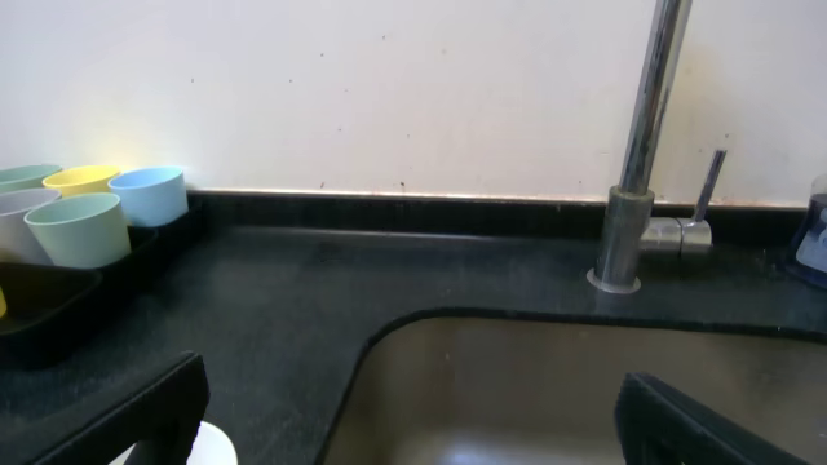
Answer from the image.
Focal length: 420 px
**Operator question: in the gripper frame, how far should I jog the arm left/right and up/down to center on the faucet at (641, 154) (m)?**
right by 0.192 m; down by 0.036 m

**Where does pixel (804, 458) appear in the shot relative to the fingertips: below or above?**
below

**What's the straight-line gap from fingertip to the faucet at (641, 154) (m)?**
around 0.344 m

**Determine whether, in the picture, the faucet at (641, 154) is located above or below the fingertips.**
above

